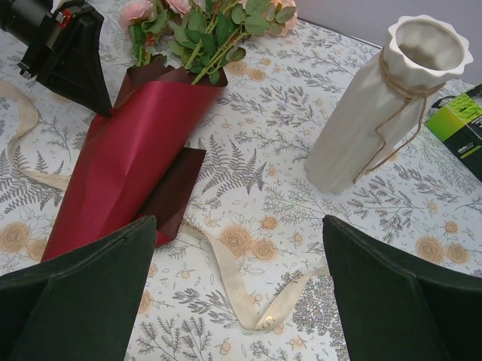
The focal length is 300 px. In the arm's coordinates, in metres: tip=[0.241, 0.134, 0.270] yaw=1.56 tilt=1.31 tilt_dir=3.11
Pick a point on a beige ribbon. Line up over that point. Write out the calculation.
Beige ribbon: pixel (282, 306)
Spot straight below the gripper: (227, 282)
Offset right in the picture: about 0.066 m
Offset up in the picture: about -0.028 m
Picture right, in the arm's axes = (cos(yaw), sin(yaw)) = (cos(1.56), sin(1.56)) = (0.011, 1.000)
Picture up, in the arm's axes = (-sin(yaw), cos(yaw)) = (-1.000, 0.011)
Move = offset right * picture right + offset up * picture up = 0.066 * (0.011, 1.000) + (-0.028) * (-1.000, 0.011) = (0.029, 0.066) m
Target = tip + move = (0.241, 0.134) + (0.029, 0.066) = (0.270, 0.200) m
Length of the move = sqrt(0.029^2 + 0.066^2) = 0.072 m
Already lined up (within 0.02 m)? 0.072 >= 0.02, so no
